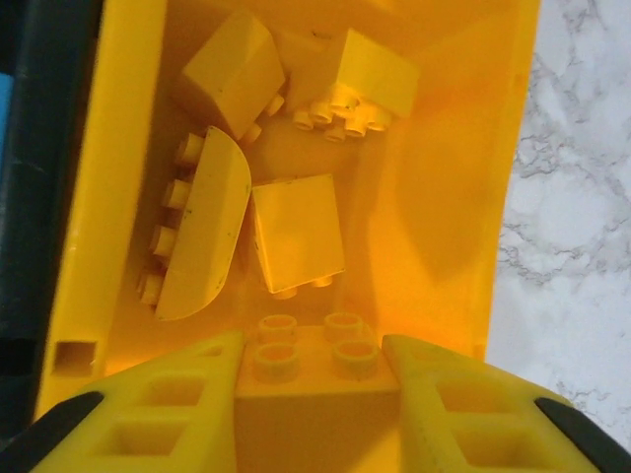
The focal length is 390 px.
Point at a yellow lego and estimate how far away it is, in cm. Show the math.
Location: (231, 81)
Edge pixels: (202, 124), (272, 39)
Span in the image = √((272 - 202)² + (124 - 39)²) = 110 px
Physical span ≈ 3.8 cm
Depth = focal length · physical span / span in the image = 390 · 3.8 / 110 = 13.5 cm
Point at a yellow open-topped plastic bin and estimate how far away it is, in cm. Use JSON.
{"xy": [419, 186], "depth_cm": 14.7}
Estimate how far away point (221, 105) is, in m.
0.126
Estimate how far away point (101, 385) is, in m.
0.067
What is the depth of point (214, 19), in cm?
14.9
